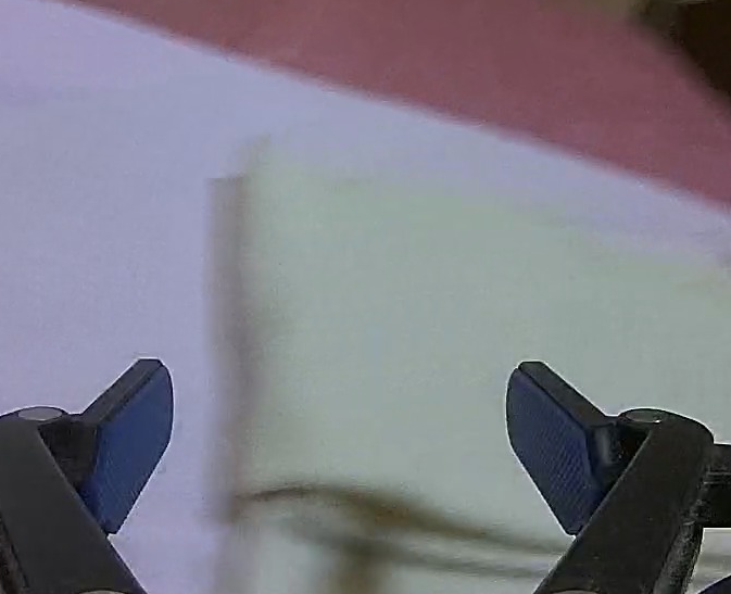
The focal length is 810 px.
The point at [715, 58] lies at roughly 2.996 meters from the camera.
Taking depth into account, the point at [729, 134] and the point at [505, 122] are 0.608 meters apart.
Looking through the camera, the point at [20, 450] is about 0.090 meters away.
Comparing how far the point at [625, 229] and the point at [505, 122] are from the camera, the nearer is the point at [625, 229].
